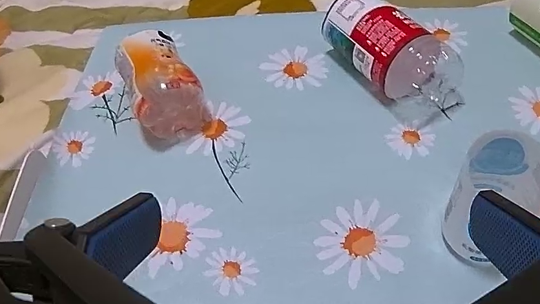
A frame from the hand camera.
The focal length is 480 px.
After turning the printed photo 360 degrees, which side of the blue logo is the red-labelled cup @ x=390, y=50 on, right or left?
Left.
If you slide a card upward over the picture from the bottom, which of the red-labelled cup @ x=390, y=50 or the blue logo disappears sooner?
The blue logo.
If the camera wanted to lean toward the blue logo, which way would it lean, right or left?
Right.
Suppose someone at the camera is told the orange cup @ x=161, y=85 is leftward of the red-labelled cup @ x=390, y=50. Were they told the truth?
Yes.
